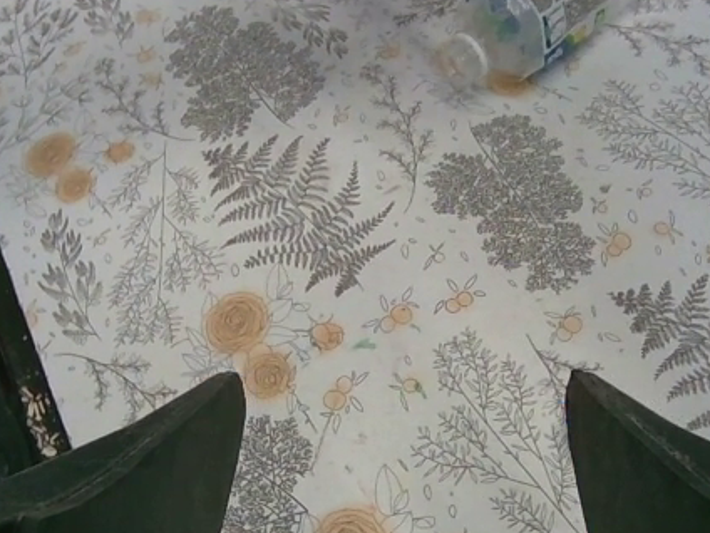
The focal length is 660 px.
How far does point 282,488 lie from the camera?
339 mm

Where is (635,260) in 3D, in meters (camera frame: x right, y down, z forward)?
(0.158, -0.003, 0.358)

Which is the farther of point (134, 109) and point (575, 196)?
point (134, 109)

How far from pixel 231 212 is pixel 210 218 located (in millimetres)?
15

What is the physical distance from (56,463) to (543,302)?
300 millimetres

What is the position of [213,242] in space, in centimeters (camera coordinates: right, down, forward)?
(-8.9, -1.5, 42.7)

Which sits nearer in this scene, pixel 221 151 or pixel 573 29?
pixel 573 29

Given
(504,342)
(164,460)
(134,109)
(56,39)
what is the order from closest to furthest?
(164,460), (504,342), (134,109), (56,39)

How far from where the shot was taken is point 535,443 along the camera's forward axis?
0.321 metres

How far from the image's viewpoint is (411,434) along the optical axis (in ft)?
1.108

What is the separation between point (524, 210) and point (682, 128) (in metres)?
0.113

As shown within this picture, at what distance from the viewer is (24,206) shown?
479 mm

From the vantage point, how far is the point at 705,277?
0.344m

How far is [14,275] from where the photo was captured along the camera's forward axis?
449 mm

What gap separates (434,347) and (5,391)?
264 millimetres

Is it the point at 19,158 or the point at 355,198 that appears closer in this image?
the point at 355,198

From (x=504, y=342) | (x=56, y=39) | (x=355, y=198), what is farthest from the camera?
(x=56, y=39)

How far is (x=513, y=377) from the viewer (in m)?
0.340

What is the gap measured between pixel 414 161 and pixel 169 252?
0.166 metres

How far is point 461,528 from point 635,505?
0.229m

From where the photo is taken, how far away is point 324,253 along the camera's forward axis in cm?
40.5

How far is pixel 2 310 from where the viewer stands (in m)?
0.442

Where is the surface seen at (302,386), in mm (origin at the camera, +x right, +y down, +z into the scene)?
(-29, 67, 365)
